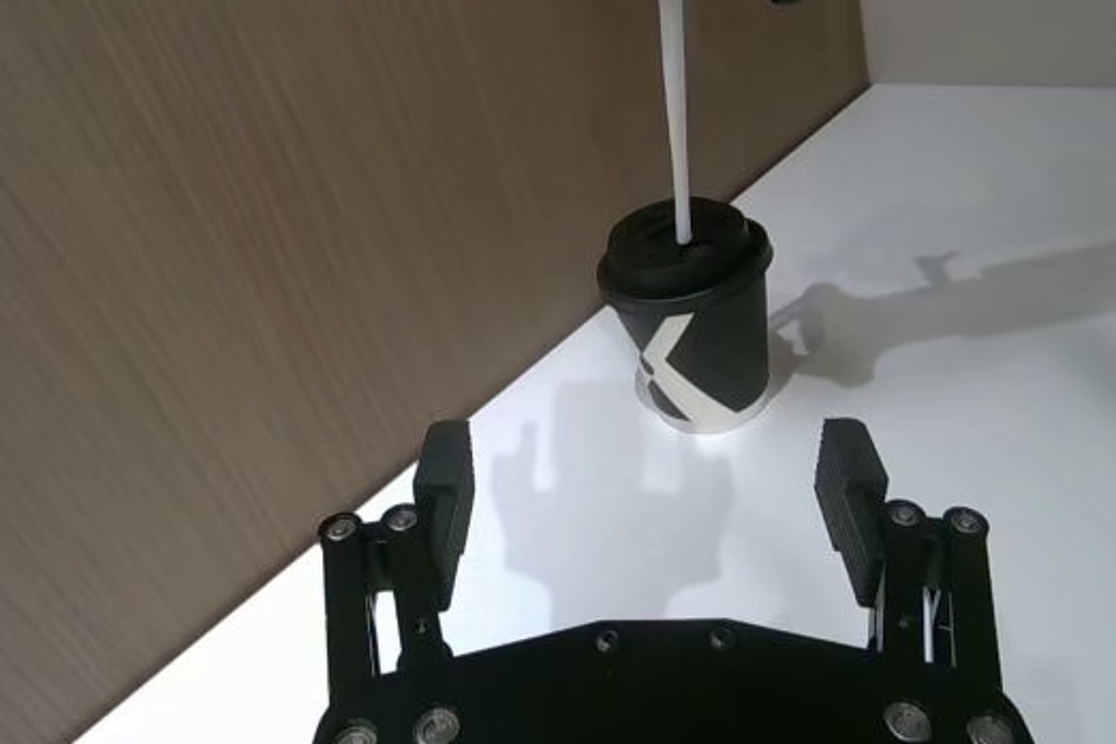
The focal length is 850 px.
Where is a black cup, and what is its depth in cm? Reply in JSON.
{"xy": [687, 302], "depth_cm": 39.8}
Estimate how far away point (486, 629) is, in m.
0.381
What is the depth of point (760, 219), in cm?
65.1
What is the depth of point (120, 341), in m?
0.370
